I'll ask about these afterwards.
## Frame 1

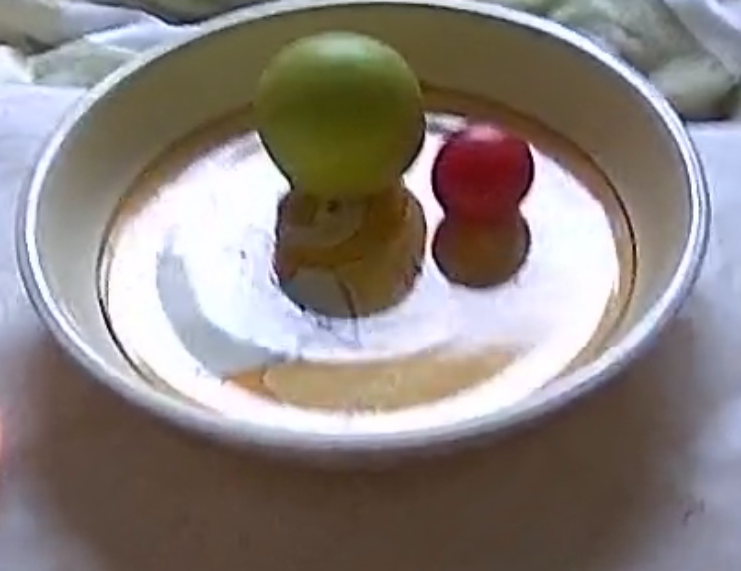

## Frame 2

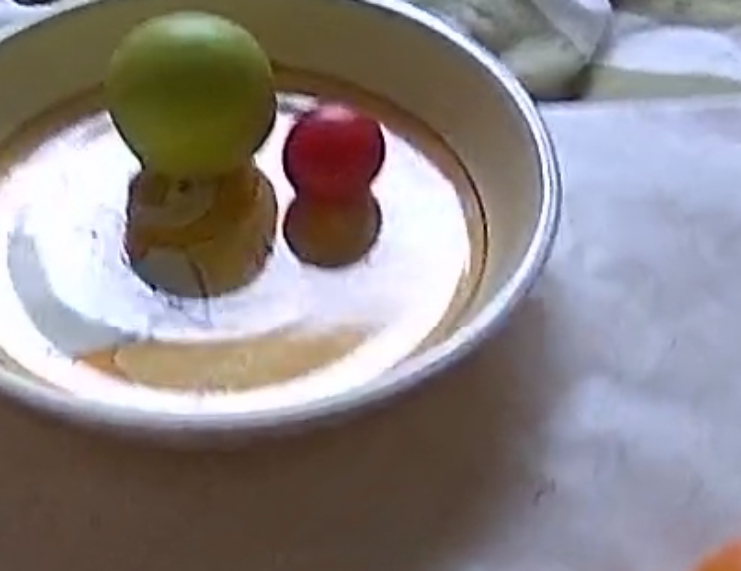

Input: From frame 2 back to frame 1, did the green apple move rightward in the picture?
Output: yes
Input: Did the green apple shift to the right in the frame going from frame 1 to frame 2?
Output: no
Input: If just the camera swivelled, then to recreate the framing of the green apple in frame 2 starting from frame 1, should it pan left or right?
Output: right
